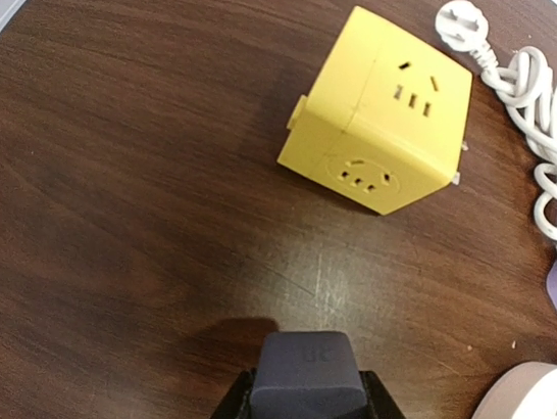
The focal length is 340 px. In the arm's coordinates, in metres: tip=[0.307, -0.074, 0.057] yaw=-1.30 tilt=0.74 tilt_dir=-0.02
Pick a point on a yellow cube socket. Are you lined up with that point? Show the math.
Yellow cube socket: at (377, 111)
Where the gripper would land, going straight down: (308, 386)
Gap right in the picture ≈ 0.021 m
Gap up in the picture ≈ 0.088 m
Picture right, in the arm's axes = (cos(yaw), sin(yaw)) = (cos(-1.30), sin(-1.30)) = (0.267, -0.964)
Picture up, in the arm's axes = (-sin(yaw), cos(yaw)) = (0.964, 0.267)
Move = gap right × picture right + gap up × picture up = 0.021 × (0.267, -0.964) + 0.088 × (0.964, 0.267) = (0.090, 0.003) m
Target = tip + move = (0.307, -0.074) + (0.090, 0.003) = (0.397, -0.071) m
Length of the move = √(0.090² + 0.003²) = 0.090 m
Lined up (within 0.02 m)? 0.090 ≥ 0.02, so no
